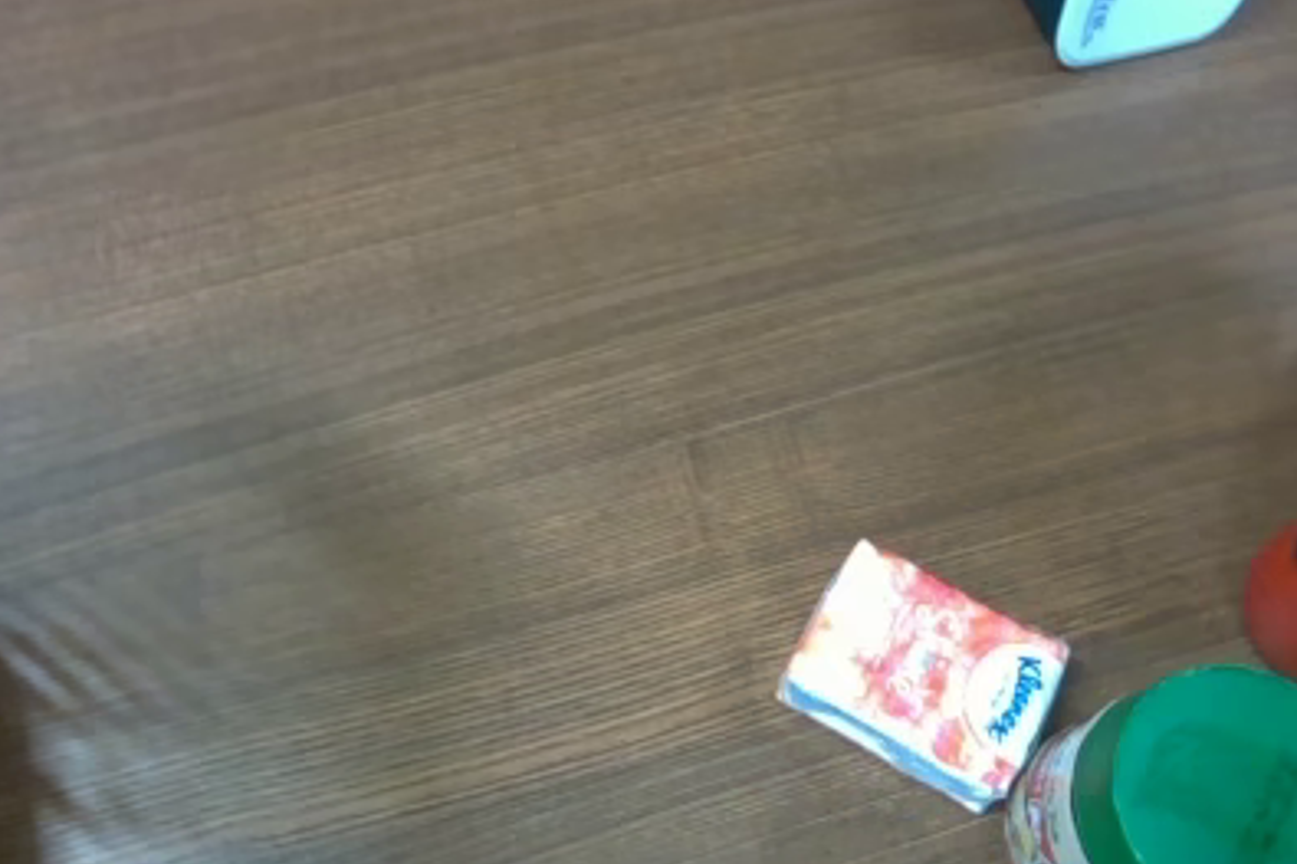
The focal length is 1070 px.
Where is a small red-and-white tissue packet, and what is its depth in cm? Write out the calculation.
Pixel: (917, 671)
Edges: (811, 618), (1035, 735)
Span in pixels = √((1035 - 811)² + (735 - 618)²) = 253 px
Physical span ≈ 7.4 cm
Distance = focal length · physical span / span in pixels = 1070 · 7.4 / 253 = 31.3 cm
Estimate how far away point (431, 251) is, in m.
0.388
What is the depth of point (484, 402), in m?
0.368
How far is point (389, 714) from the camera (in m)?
0.327
